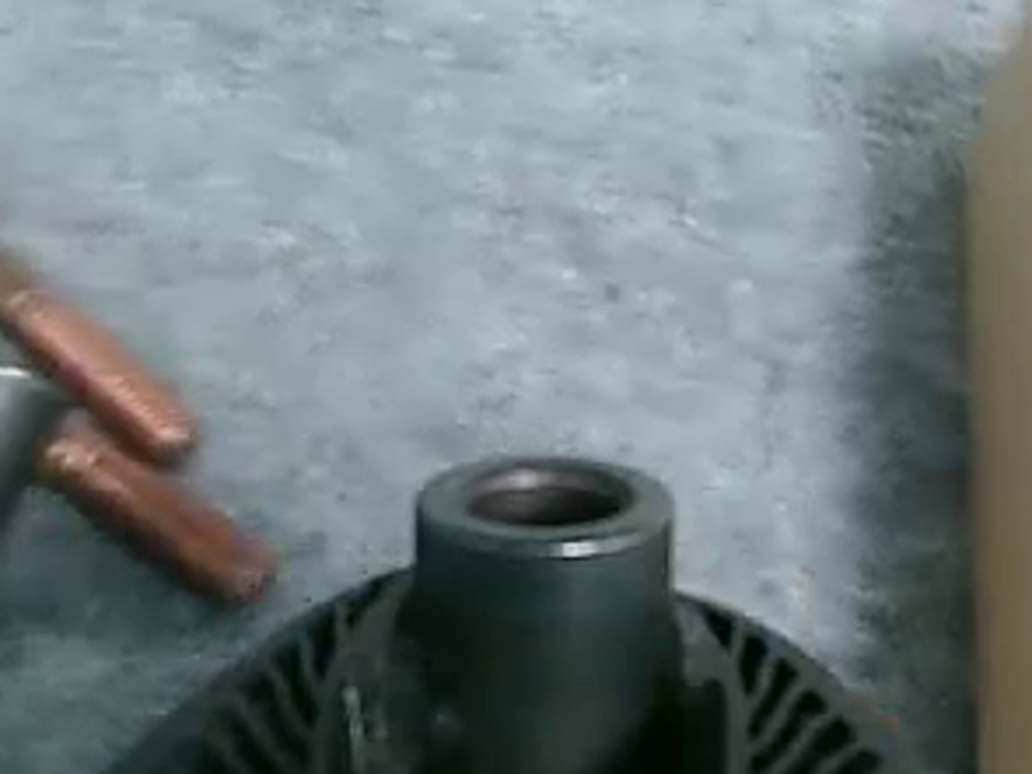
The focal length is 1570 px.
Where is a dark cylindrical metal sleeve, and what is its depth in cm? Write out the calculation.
Pixel: (540, 611)
Edge pixels: (424, 733), (662, 716)
Size in pixels = √((662 − 424)² + (733 − 716)²) = 239 px
Physical size ≈ 1.7 cm
Depth = focal length × physical size / size in pixels = 1570 × 1.7 / 239 = 11.2 cm
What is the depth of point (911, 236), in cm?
26.6
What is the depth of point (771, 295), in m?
0.250
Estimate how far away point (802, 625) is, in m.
0.214
